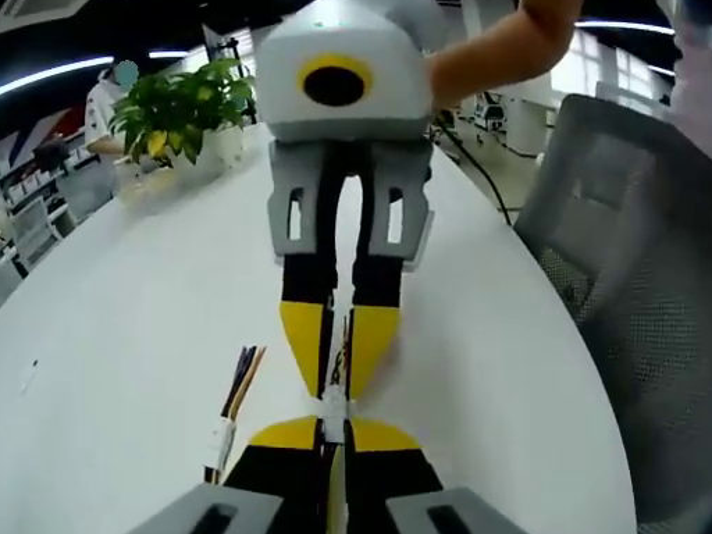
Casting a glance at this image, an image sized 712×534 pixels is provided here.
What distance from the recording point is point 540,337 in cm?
17.9

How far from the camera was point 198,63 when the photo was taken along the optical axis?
3195 mm

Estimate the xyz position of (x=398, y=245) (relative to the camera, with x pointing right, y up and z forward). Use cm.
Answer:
(1.9, 1.0, 13.2)

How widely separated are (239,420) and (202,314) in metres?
0.12

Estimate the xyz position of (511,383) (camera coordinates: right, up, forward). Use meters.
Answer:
(0.099, -0.072, 0.156)

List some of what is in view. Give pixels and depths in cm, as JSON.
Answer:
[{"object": "table", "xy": [104, 395], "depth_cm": 16.5}, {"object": "white connector", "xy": [334, 413], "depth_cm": 12.0}]

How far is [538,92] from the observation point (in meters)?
2.52

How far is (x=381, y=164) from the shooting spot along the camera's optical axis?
13.7 cm

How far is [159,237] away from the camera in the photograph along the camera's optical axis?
16.13 inches

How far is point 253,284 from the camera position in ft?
0.89

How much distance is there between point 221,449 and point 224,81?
678mm

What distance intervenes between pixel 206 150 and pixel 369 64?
609 millimetres

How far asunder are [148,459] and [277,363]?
0.399 feet

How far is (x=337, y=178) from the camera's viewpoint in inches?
6.12

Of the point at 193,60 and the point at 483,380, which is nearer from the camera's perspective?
the point at 483,380

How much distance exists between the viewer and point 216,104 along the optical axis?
0.52m

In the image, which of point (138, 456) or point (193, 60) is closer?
point (138, 456)

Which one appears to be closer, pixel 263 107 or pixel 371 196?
pixel 263 107
